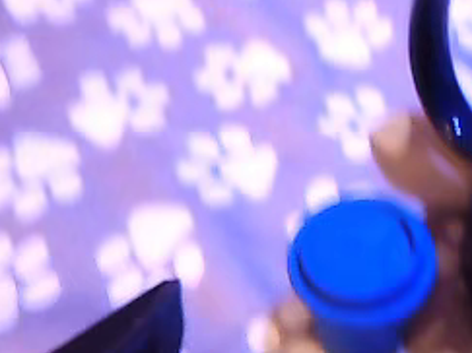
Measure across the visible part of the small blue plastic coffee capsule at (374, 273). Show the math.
Real size ≈ 3.5 cm
Edge pixels: (309, 306), (435, 243)
Size in pixels = √((435 - 309)² + (306 - 243)²) = 141 px
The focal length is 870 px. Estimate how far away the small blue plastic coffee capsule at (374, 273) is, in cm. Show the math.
Depth = focal length · real size / size in pixels = 870 · 3.5 / 141 = 21.6 cm
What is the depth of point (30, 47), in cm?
31.4
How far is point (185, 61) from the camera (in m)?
0.311
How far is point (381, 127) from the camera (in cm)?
29.3
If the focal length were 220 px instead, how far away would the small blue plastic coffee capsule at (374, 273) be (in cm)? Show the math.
Depth = focal length · real size / size in pixels = 220 · 3.5 / 141 = 5.5 cm
